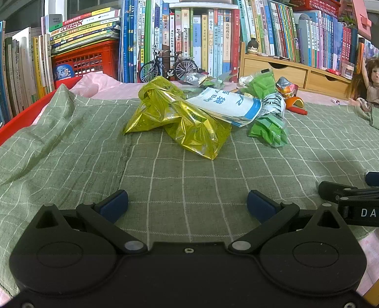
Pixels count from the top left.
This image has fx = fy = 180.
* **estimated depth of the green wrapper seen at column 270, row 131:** 20.7 centimetres
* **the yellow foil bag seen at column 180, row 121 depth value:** 21.0 centimetres
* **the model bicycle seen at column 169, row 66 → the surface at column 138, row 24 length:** 15.7 centimetres
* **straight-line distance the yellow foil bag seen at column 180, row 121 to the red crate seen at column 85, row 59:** 42.4 centimetres
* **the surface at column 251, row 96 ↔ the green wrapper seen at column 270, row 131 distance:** 6.7 centimetres
